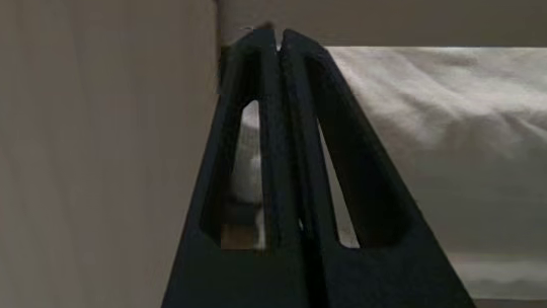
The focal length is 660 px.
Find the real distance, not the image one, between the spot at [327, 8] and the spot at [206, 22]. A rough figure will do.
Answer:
about 96 millimeters
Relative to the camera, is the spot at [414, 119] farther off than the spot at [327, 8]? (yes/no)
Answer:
yes
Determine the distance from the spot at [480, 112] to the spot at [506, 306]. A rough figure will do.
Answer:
about 274 millimeters
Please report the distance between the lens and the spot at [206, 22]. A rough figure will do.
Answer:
about 508 millimeters
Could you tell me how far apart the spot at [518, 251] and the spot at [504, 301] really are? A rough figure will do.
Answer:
about 71 millimeters
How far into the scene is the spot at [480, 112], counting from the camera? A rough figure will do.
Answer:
about 825 millimeters
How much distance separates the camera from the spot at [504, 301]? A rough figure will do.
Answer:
about 914 millimeters
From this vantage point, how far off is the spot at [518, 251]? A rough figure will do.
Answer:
about 893 millimeters
